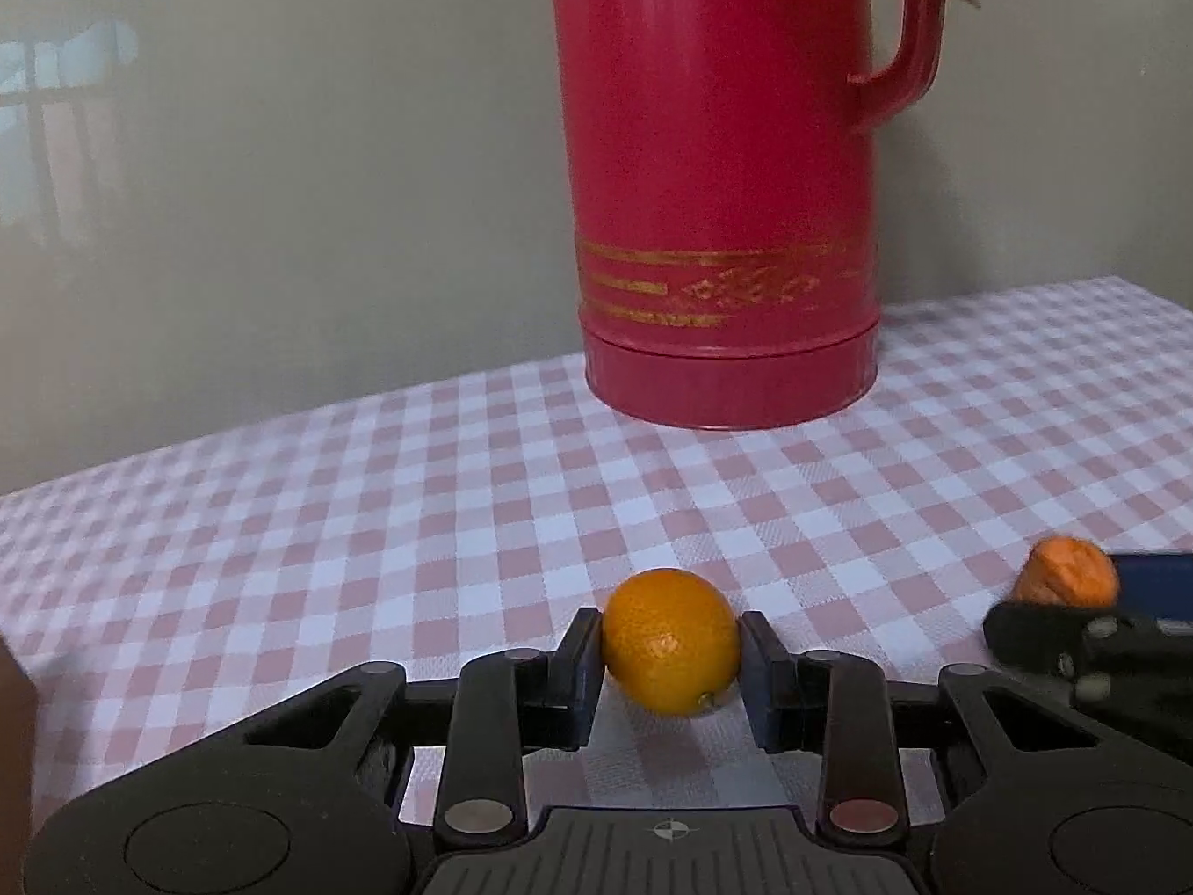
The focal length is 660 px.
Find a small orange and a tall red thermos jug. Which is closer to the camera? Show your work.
Small orange: at (669, 629), depth: about 13.6 cm
Tall red thermos jug: at (723, 97), depth: about 22.1 cm
Comparison: 13.6 < 22.1
Closer to the camera: small orange
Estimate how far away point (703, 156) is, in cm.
23.5
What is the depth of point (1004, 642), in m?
0.155
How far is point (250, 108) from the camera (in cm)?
27.9
